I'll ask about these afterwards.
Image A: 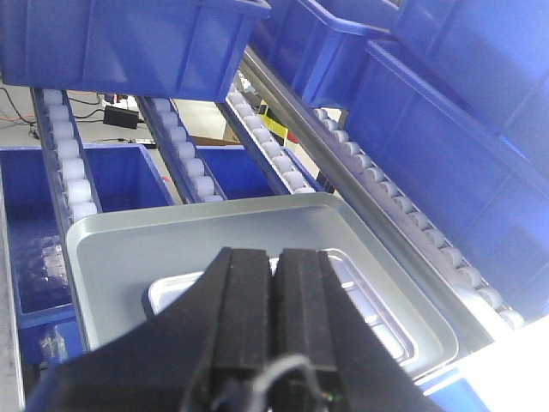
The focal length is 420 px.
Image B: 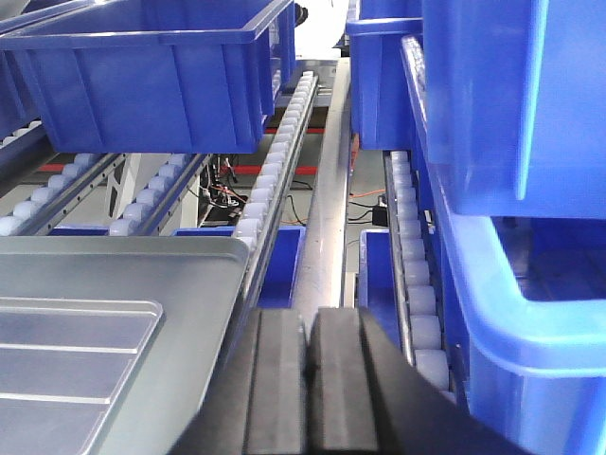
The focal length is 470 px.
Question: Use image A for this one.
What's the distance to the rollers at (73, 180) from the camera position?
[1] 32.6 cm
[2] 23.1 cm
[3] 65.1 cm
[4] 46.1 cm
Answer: 4

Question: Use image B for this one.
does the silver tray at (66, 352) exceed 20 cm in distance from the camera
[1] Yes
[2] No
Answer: 1

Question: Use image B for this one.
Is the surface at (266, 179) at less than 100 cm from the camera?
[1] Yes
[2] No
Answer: 1

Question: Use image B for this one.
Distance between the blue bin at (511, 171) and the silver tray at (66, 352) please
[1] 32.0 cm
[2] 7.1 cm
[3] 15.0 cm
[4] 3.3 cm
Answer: 1

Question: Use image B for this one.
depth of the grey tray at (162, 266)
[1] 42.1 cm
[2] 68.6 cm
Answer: 1

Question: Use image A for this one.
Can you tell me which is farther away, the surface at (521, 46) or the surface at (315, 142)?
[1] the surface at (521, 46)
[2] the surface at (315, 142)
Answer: 2

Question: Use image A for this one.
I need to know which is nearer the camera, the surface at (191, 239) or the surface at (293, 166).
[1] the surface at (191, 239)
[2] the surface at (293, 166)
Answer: 1

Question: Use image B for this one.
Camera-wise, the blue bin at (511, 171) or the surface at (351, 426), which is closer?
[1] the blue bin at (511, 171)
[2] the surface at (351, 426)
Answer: 2

